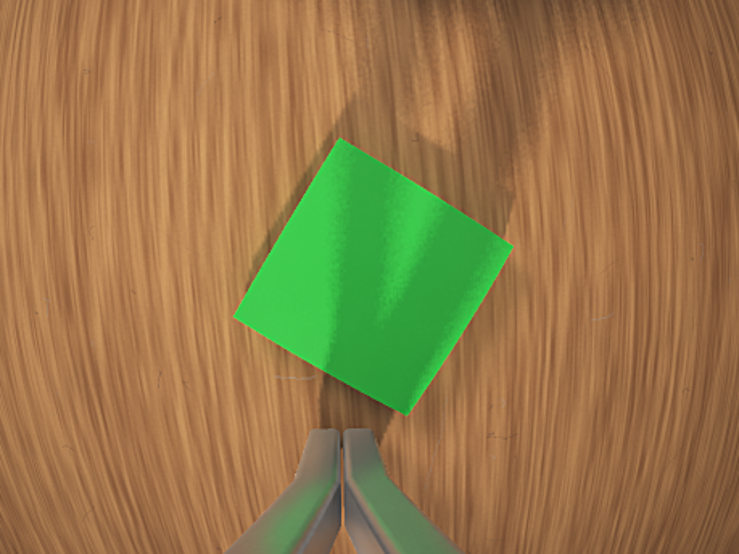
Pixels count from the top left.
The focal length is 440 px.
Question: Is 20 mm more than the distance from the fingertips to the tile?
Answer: no

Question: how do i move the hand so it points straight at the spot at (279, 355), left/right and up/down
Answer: left: 15 mm, up: 25 mm

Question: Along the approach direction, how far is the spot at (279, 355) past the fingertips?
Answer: 5 mm

